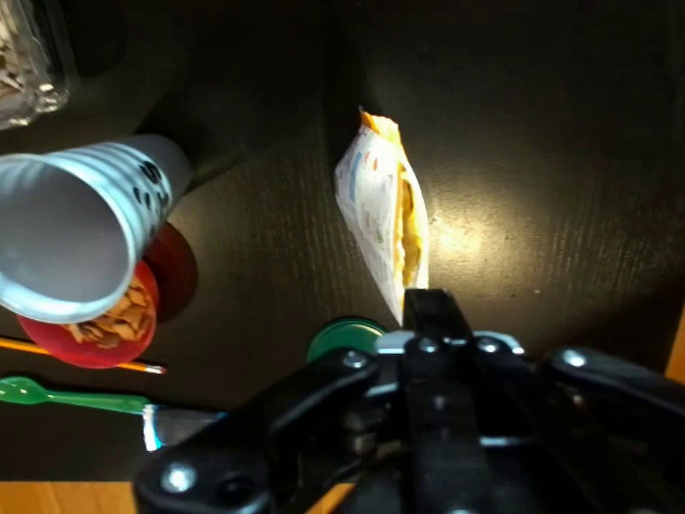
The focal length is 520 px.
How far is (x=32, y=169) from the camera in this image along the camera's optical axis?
28.9 centimetres

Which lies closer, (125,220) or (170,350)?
(125,220)

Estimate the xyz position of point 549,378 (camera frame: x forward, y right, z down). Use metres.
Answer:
(0.114, 0.045, 0.026)

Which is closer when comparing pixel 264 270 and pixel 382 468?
pixel 382 468

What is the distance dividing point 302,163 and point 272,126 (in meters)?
0.038

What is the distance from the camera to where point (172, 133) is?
16.87 inches

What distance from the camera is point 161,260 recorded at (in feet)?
1.550

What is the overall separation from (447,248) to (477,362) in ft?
1.145

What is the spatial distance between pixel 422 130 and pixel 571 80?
0.118 m

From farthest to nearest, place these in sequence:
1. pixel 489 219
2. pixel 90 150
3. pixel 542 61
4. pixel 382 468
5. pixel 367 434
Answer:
pixel 489 219, pixel 542 61, pixel 90 150, pixel 367 434, pixel 382 468

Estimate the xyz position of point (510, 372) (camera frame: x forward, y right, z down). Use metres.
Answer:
(0.113, 0.036, 0.025)

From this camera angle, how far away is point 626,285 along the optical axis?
47.4cm

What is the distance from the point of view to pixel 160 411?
0.527 metres

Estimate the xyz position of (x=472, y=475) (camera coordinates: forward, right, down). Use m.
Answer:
(0.077, 0.019, 0.032)

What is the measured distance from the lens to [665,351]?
0.502 meters

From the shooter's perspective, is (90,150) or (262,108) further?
(262,108)

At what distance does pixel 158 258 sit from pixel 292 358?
158 mm

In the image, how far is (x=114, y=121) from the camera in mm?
426

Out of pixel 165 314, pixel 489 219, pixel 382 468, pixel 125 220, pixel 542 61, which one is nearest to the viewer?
pixel 382 468

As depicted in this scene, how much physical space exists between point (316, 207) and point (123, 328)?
0.208 m

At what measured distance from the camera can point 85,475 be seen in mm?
577

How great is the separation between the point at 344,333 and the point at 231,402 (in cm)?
14.5

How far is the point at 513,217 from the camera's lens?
17.74 inches
